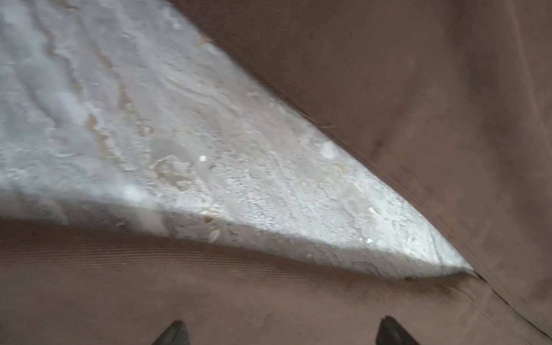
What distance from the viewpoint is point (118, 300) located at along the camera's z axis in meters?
0.135

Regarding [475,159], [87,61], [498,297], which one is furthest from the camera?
[498,297]

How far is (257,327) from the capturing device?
0.523 feet

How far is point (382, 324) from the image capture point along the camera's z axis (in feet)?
0.280

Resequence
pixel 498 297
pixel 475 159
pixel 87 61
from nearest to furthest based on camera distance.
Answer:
1. pixel 87 61
2. pixel 475 159
3. pixel 498 297

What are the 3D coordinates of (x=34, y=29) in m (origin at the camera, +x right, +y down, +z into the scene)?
(-0.108, -0.060, 0.120)

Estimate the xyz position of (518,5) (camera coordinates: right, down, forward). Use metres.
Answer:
(0.163, -0.104, 0.172)

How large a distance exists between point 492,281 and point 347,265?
5.82 inches

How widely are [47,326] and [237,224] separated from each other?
10.9 cm

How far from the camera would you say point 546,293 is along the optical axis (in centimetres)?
23.3

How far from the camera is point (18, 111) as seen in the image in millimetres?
123

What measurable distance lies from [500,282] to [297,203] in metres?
0.211

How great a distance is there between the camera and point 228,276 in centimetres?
14.8

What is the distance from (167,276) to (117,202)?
0.047 metres

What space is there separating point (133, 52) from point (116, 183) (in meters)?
0.063

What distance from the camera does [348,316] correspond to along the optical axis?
17.0 centimetres

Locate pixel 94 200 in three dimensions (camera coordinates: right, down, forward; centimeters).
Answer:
(-9.6, 1.4, 13.6)

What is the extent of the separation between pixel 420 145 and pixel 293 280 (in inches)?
4.82

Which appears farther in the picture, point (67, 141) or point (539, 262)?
point (539, 262)

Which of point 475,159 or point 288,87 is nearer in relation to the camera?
point 288,87

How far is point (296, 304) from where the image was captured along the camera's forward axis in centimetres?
16.0

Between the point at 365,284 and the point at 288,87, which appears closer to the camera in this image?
the point at 288,87

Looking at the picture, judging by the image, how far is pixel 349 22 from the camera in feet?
0.491
